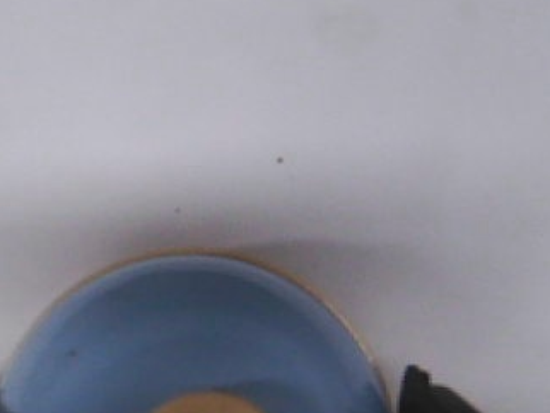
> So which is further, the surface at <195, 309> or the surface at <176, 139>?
The surface at <176, 139>.
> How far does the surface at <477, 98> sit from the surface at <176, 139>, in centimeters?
My estimate is 5.8cm.
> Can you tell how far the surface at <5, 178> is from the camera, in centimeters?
Roughly 14.9cm.
